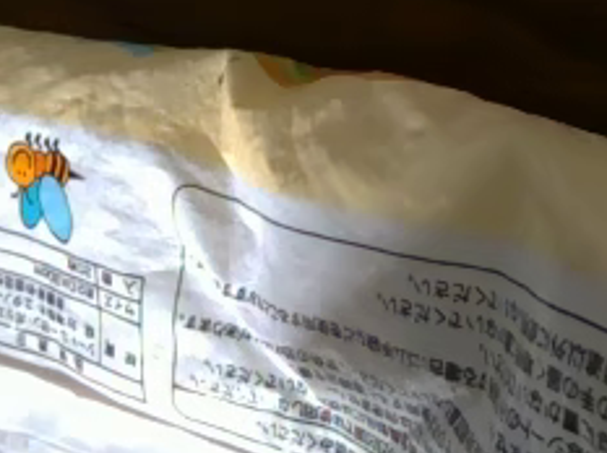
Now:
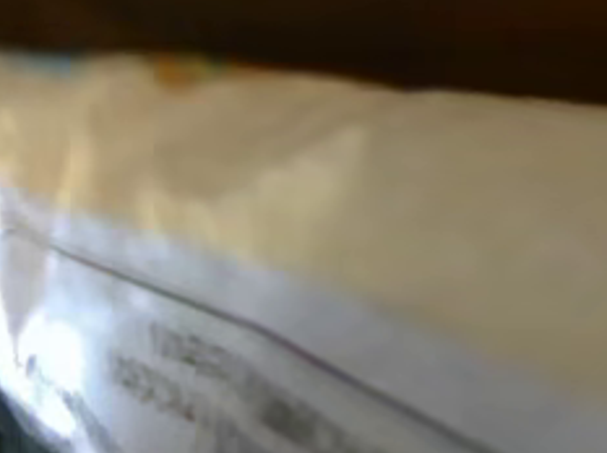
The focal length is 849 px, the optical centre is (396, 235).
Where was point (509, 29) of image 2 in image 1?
[507, 85]
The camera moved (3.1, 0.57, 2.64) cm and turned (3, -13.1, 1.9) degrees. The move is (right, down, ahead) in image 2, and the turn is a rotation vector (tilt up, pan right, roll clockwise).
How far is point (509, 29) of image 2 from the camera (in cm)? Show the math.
In image 1: (507, 85)
Lens distortion: small
Corrected for the turn = (507, 85) rotated by (-3, 13.1, -1.9) degrees = (708, 116)
Disparity in x = 708 - 509 = 199 px
Pixels from centre = 708 - 396 = 312 px
Depth = (focal length * move right - pixels from centre * move ahead) / disparity = (849 * 3.1 - 312 * 2.64) / 199 = (2631.9 - 823.68) / 199 = 1808.22 / 199 = 9.1 cm
